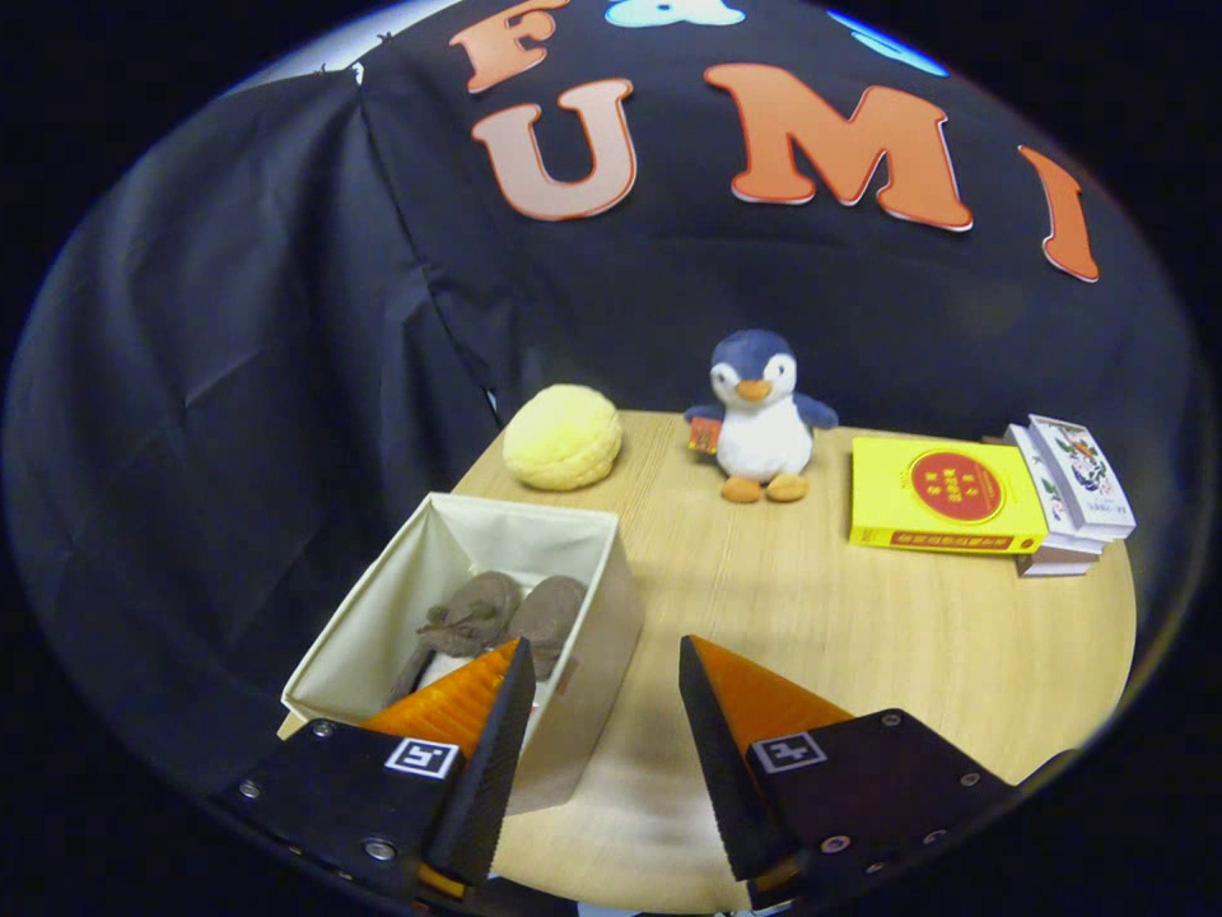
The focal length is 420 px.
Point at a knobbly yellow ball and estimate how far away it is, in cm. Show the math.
Pixel: (561, 438)
Opposite edges: (503, 438), (621, 438)
Apparent span = 621 - 503 = 118 px
Real span ~ 16.1 cm
Distance from the camera = focal length * real span / apparent span = 420 * 16.1 / 118 = 57.3 cm
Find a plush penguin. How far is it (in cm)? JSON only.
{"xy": [760, 420], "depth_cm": 46.7}
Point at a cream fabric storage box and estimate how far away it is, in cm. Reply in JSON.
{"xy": [595, 599], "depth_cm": 26.5}
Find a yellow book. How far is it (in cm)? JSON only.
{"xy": [946, 493], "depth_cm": 37.9}
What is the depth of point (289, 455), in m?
0.656
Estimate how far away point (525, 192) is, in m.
0.578
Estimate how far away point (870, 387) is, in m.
0.578
